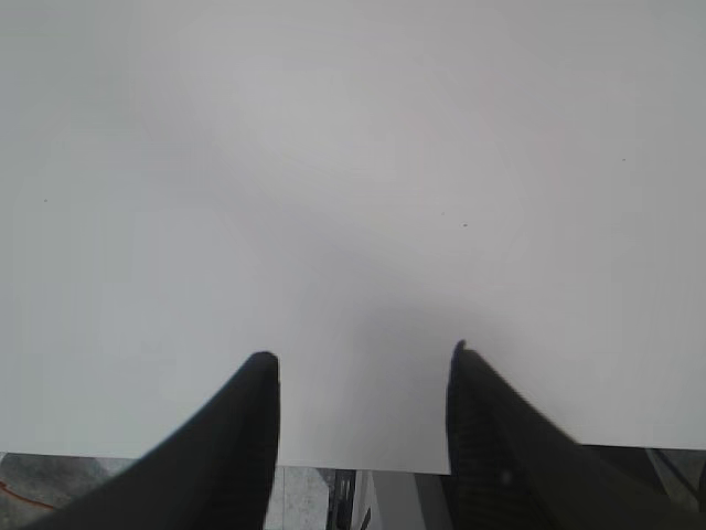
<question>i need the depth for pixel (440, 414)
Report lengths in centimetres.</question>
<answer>33.9</answer>
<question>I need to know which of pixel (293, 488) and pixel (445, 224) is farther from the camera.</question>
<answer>pixel (293, 488)</answer>
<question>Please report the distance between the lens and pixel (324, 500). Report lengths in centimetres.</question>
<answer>136.0</answer>
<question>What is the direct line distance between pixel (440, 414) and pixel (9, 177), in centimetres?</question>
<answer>29.4</answer>
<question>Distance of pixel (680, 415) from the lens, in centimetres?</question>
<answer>34.0</answer>
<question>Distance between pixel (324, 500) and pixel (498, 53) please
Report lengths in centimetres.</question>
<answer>129.3</answer>
